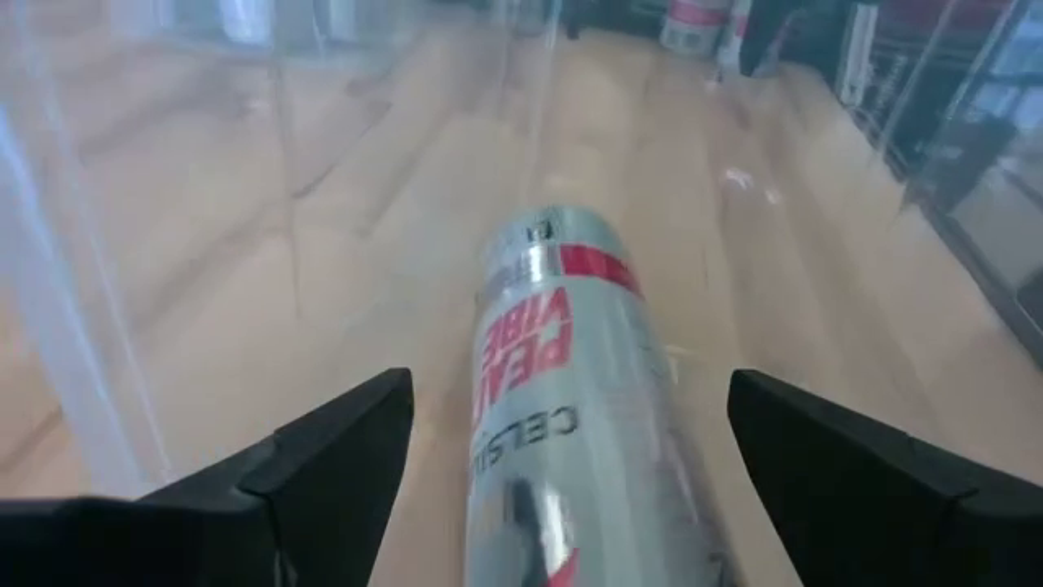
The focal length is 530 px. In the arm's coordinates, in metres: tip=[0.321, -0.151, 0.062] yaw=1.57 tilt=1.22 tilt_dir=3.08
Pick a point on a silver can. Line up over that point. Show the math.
Silver can: pixel (546, 406)
Spot straight below the gripper: (570, 402)
Gap right in the image ≈ -0.004 m
Gap up in the image ≈ 0.001 m
Image right, in the arm's axes = (cos(yaw), sin(yaw)) = (cos(1.57), sin(1.57)) = (0.001, 1.000)
Image up, in the arm's axes = (-sin(yaw), cos(yaw)) = (-1.000, 0.001)
Move = gap right × image right + gap up × image up = -0.004 × (0.001, 1.000) + 0.001 × (-1.000, 0.001) = (-0.001, -0.004) m
Goal = tip + move = (0.321, -0.151) + (-0.001, -0.004) = (0.320, -0.155) m
Distance to move = √((-0.001)² + (-0.004)²) = 0.004 m
Lined up before moving (within 0.02 m)? 0.004 < 0.02, so yes
